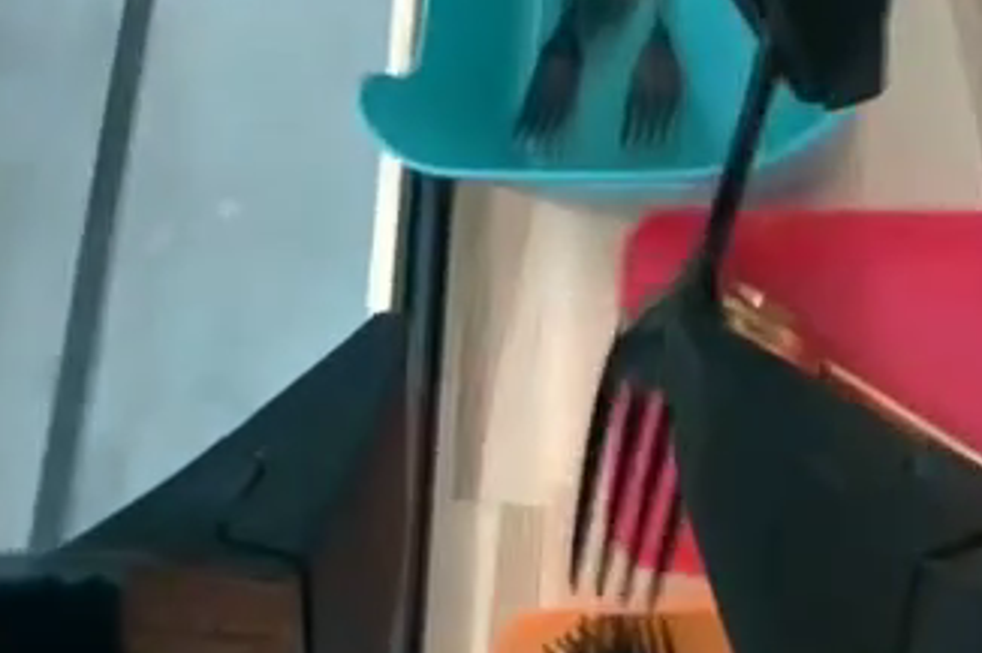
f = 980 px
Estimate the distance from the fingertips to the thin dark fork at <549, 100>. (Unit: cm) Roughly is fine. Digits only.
35
